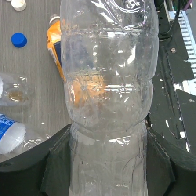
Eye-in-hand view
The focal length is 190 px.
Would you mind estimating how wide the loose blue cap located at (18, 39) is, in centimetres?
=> 3.1 cm
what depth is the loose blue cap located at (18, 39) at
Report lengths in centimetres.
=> 39.8 cm
